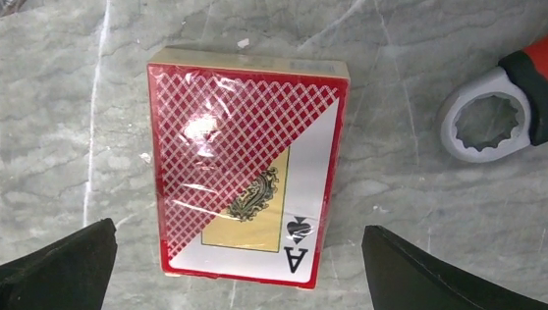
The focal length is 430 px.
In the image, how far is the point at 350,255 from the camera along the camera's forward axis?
19.3 cm

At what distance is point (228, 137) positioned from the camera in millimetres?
146

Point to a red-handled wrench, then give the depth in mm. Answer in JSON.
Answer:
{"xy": [546, 102], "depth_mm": 140}

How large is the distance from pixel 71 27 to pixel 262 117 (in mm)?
77

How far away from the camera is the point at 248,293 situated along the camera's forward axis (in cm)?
20.9

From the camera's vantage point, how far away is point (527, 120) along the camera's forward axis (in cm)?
14.7

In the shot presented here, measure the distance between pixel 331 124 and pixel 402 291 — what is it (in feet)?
0.19

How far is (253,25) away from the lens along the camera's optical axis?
0.15 m

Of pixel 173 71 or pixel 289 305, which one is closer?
pixel 173 71

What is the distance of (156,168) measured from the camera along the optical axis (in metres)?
0.15

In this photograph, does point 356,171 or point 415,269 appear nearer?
point 415,269

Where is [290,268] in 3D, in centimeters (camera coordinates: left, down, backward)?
(-0.6, 4.6, -17.1)

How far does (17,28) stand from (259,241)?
0.395 feet

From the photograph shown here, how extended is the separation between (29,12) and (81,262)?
0.309 ft

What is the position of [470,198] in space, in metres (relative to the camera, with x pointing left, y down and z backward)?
(-0.080, 0.018, -0.176)

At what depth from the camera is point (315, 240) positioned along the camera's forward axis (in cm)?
16.4

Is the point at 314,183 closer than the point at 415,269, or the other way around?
the point at 415,269

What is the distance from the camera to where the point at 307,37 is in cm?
14.9

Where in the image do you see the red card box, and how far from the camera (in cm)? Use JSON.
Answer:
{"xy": [246, 166], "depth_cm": 15.1}
